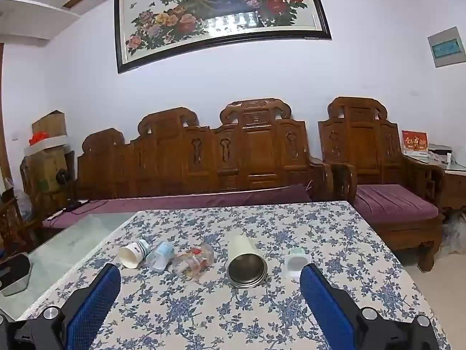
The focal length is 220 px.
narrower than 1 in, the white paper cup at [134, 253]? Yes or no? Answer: No.
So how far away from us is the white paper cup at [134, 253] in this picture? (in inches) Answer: Somewhere near 23.5 in.
